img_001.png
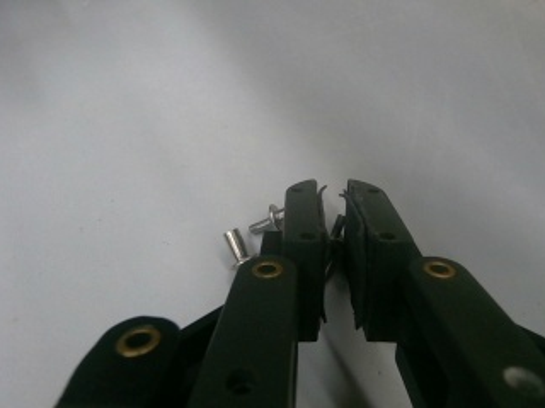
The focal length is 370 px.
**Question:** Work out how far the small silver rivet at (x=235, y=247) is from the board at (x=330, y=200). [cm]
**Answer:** Roughly 3.3 centimetres.

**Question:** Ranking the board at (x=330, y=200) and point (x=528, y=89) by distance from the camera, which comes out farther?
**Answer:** Point (x=528, y=89).

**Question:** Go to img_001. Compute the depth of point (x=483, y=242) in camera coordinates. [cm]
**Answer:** Roughly 10.7 centimetres.

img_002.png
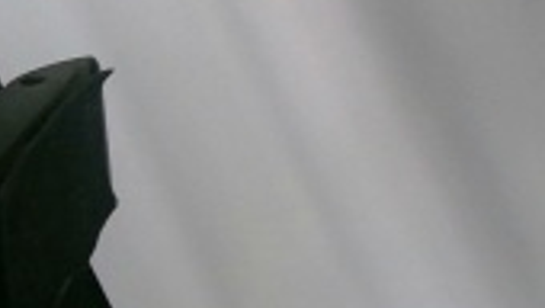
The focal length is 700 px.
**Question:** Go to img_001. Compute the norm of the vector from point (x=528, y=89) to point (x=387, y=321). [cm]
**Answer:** Roughly 11.7 centimetres.

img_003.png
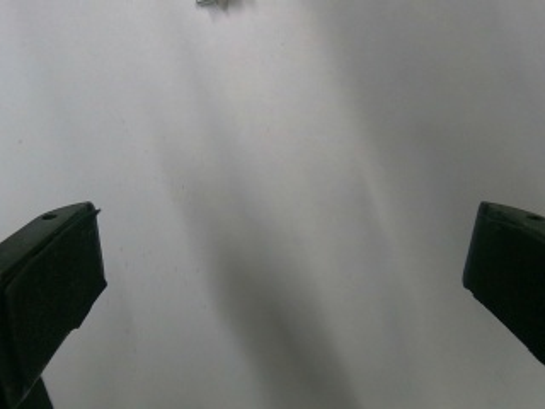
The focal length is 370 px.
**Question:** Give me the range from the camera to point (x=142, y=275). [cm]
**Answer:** Roughly 14.0 centimetres.

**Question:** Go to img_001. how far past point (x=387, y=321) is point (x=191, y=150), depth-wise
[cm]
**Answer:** Roughly 5.7 centimetres.

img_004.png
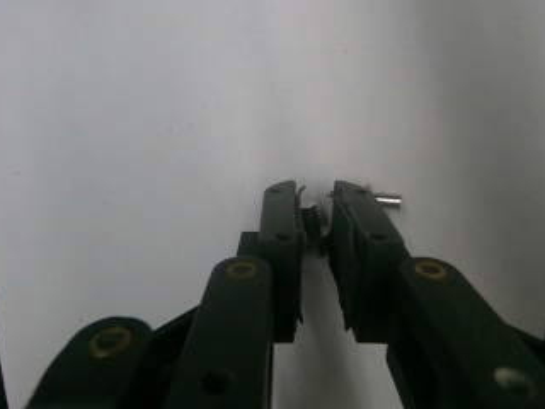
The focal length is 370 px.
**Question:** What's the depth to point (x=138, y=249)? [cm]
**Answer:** Roughly 11.7 centimetres.

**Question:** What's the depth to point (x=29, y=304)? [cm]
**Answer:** Roughly 11.9 centimetres.

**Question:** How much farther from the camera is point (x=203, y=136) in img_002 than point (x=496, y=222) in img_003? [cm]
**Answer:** 21.5 centimetres.

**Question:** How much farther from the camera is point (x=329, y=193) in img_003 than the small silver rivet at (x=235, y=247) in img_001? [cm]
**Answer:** 2.5 centimetres.

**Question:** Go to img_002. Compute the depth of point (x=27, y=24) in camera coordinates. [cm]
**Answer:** Roughly 29.6 centimetres.

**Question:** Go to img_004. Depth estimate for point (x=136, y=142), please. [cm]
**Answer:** Roughly 11.9 centimetres.

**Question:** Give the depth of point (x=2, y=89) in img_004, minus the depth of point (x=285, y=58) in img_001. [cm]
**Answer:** -3.1 centimetres.

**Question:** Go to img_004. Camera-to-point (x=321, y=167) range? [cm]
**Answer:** Roughly 11.3 centimetres.

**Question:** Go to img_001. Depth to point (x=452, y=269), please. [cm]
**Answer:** Roughly 6.9 centimetres.

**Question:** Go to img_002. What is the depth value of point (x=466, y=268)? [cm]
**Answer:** Roughly 29.6 centimetres.

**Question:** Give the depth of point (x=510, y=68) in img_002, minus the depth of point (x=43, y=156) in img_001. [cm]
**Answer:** 14.6 centimetres.

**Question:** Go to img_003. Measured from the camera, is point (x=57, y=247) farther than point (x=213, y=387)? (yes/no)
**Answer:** No.

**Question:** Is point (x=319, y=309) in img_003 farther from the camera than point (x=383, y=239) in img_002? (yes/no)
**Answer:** No.

